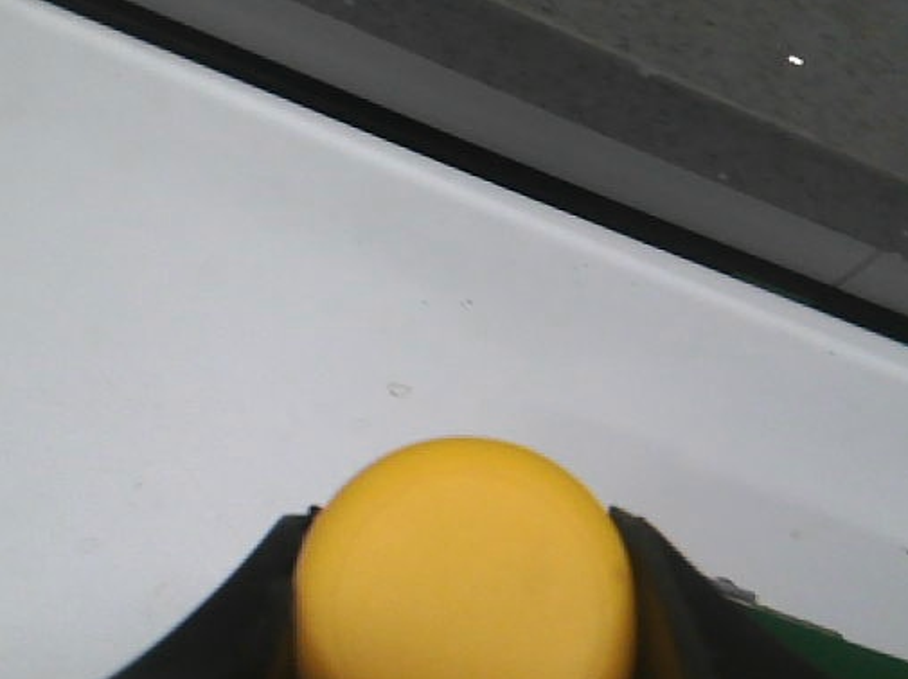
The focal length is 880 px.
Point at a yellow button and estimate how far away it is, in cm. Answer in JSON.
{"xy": [464, 591], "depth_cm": 9.8}
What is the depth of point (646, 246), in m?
0.423
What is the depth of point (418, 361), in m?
0.369
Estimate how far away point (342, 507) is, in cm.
10.6
